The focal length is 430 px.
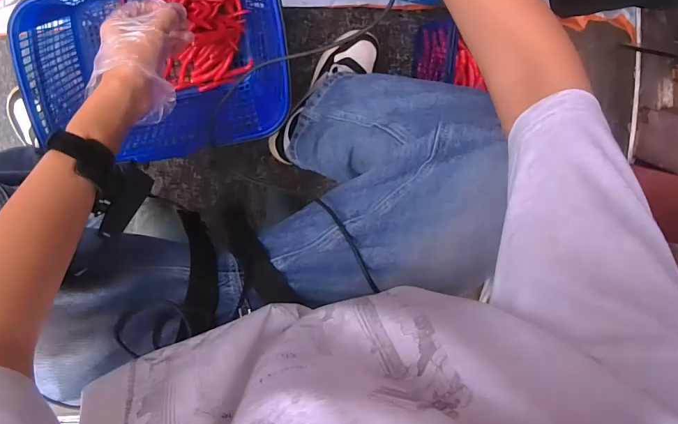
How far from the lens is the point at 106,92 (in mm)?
321

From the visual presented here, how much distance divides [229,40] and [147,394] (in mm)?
481

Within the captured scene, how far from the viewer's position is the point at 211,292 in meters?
0.439

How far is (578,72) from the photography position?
0.275m

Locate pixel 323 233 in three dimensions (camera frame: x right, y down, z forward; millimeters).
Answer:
(-17, 24, 473)

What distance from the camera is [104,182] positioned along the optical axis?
0.319 m

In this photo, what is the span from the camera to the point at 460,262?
41.2cm

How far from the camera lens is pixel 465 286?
0.418 m

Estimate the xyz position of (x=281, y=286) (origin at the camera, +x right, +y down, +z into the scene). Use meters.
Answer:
(-0.063, 0.084, 0.476)

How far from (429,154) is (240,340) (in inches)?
9.57

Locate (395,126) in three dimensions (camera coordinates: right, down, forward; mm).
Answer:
(67, -97, 491)

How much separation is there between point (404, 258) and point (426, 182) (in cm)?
8.0

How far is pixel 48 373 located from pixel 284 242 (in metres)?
0.292

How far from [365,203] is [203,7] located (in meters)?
0.339

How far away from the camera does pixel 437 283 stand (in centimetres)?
42.4

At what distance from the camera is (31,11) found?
0.378 meters

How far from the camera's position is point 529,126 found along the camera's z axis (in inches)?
10.79
